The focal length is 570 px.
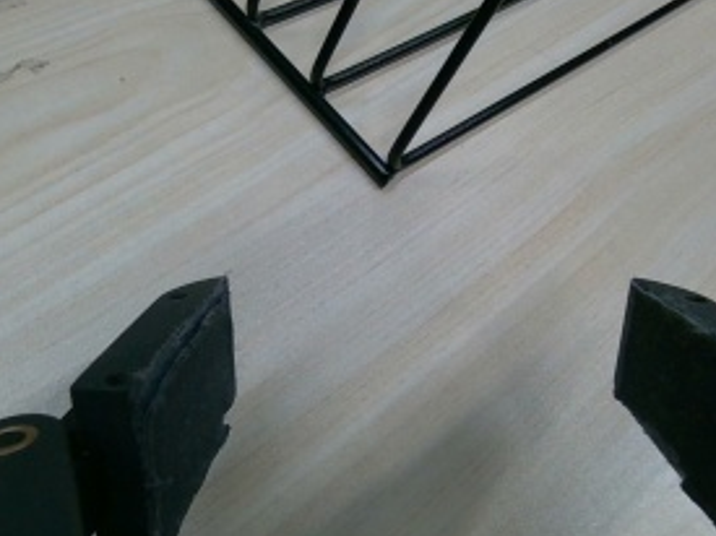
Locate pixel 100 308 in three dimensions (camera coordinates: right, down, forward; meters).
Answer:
(-0.057, 0.009, 0.128)

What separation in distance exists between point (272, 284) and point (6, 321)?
2.25 inches

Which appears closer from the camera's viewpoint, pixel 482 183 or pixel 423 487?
pixel 423 487

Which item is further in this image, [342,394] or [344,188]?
[344,188]

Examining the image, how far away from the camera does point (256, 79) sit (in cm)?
16.3

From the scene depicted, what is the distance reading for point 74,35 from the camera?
0.535 ft

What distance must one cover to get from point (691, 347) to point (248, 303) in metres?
0.090

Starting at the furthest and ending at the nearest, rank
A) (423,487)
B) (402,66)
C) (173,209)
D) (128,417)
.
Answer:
(402,66) → (173,209) → (423,487) → (128,417)

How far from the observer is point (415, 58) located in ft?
0.576

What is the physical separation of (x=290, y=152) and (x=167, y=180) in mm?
32

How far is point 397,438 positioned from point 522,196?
0.076 meters

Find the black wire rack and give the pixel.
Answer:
(438, 55)

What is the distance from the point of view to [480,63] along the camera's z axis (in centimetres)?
17.8

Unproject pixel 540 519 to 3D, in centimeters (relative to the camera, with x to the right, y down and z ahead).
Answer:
(3.8, 5.3, 11.6)

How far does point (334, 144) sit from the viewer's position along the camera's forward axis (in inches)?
6.13

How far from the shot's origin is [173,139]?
0.150 metres

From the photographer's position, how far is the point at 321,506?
0.114 metres

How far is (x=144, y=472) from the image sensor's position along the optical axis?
6.7 cm
